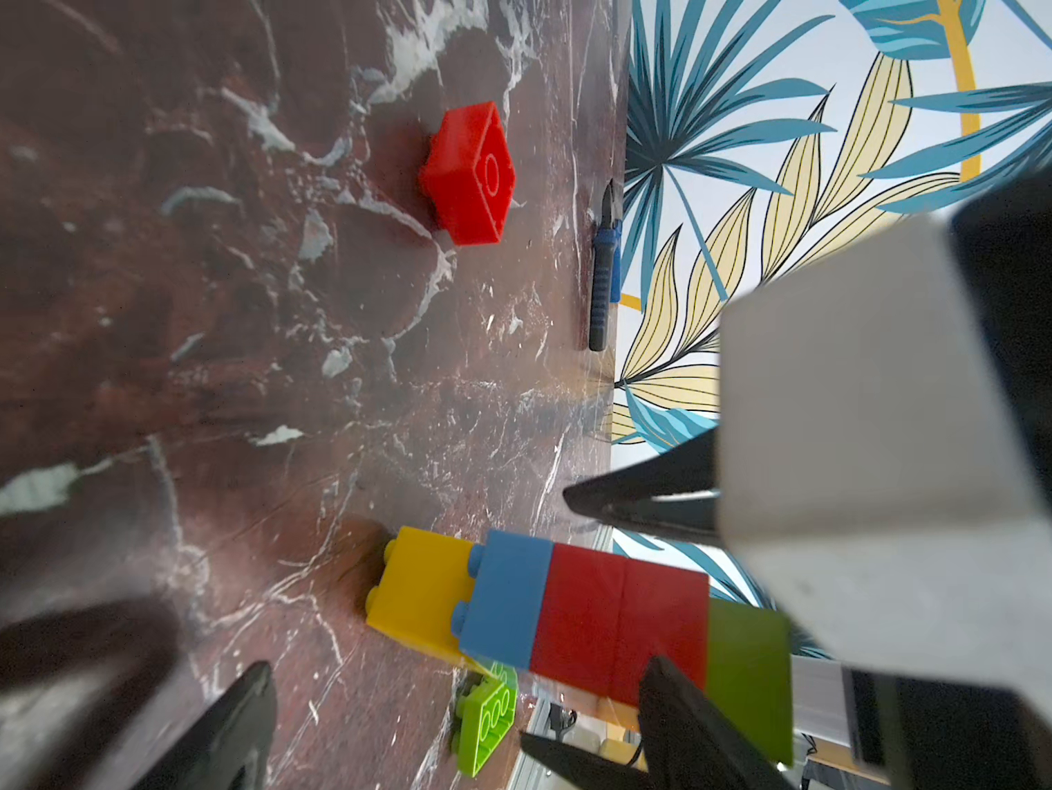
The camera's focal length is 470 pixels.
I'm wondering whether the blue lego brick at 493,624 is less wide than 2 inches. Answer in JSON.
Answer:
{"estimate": true}
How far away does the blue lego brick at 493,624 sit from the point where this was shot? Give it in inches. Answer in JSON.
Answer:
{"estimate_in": 4.7}
